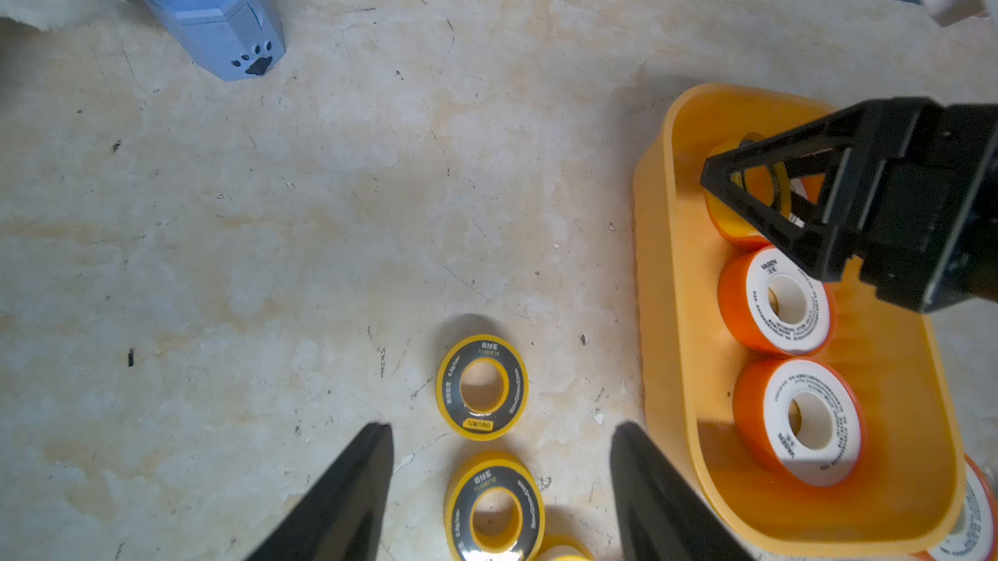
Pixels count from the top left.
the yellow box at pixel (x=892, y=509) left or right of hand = right
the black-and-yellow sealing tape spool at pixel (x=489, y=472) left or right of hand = left
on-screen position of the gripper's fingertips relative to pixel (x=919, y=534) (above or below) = above
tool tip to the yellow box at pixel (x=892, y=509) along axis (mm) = 50
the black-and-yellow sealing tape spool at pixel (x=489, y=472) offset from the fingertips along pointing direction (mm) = 64
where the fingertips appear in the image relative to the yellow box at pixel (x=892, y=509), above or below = above
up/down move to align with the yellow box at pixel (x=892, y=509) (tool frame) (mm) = 123 down
